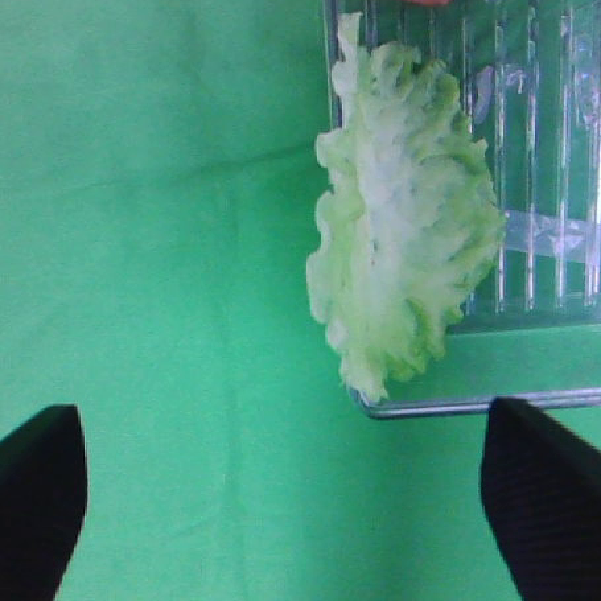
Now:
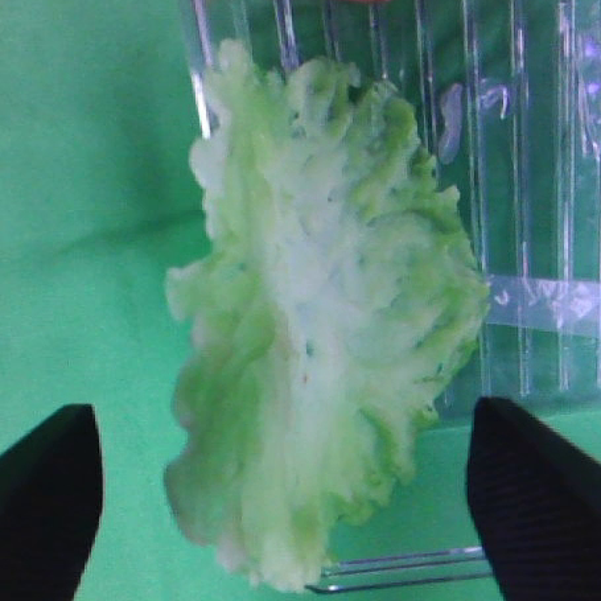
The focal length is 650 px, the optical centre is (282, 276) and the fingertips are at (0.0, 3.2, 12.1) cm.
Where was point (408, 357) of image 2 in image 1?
[444, 266]
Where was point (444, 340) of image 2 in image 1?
[470, 256]
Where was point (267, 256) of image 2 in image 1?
[356, 168]
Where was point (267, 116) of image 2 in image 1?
[358, 78]
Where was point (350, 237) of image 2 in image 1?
[407, 171]
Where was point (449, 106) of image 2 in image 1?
[483, 82]
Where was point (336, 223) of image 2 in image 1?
[397, 159]
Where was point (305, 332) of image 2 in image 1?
[374, 232]
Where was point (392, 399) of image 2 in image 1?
[430, 296]
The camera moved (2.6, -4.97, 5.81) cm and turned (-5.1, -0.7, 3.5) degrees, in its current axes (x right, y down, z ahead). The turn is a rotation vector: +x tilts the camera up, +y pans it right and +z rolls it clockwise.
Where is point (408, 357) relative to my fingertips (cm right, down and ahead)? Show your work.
In image 1: (444, 266)
Lens distortion: small
Corrected for the turn = (444, 266) rotated by (5.1, 0.7, -3.5) degrees = (451, 198)
Disparity in y = 198 - 357 = -159 px
Pixels from centre = 198 - 276 = -78 px
Depth = (focal length * move down - pixels from centre * move ahead) / disparity = (650 * (-4.97) - (-78) * 5.81) / (-159) = (-3230.5 - (-453.18)) / (-159) = -2777.32 / (-159) = 17.5 cm
Right of the camera = (x - centre x) * depth / focal length = (408 - 282) * 17.5 / 650 = 3.4 cm
Down from the camera = (y - centre y) * depth / focal length = (357 - 276) * 17.5 / 650 = 2.2 cm
Offset = (right, down, depth) - fingertips = (3.4, 2.2, 17.5) - (0.0, 3.2, 12.1) = (3.4, -1.0, 5.4) cm
Between the fingers? no
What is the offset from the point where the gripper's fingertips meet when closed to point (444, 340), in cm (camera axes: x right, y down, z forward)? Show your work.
In image 1: (470, 256)
Lens distortion: small
Corrected for the turn = (470, 256) rotated by (5.1, 0.7, -3.5) degrees = (477, 186)
Disparity in y = 186 - 340 = -154 px
Pixels from centre = 186 - 276 = -90 px
Depth = (focal length * move down - pixels from centre * move ahead) / disparity = (650 * (-4.97) - (-90) * 5.81) / (-154) = (-3230.5 - (-522.9)) / (-154) = -2707.6 / (-154) = 17.6 cm
Right of the camera = (x - centre x) * depth / focal length = (444 - 282) * 17.6 / 650 = 4.4 cm
Down from the camera = (y - centre y) * depth / focal length = (340 - 276) * 17.6 / 650 = 1.7 cm
Offset = (right, down, depth) - fingertips = (4.4, 1.7, 17.6) - (0.0, 3.2, 12.1) = (4.4, -1.5, 5.5) cm
Between the fingers? no
